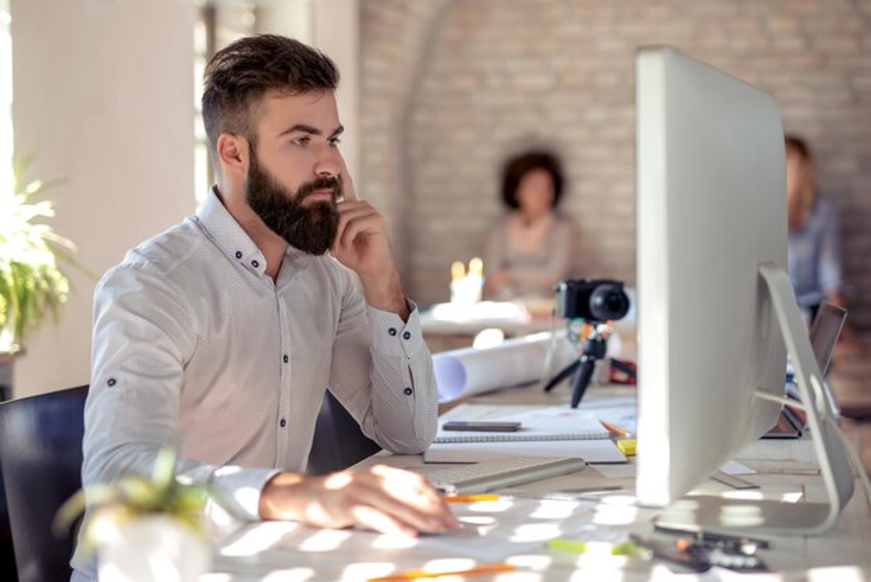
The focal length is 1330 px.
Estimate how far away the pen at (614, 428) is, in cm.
239.6
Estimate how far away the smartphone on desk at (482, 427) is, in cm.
238.9
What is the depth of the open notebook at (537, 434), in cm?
226.6
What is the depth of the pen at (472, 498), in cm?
172.6
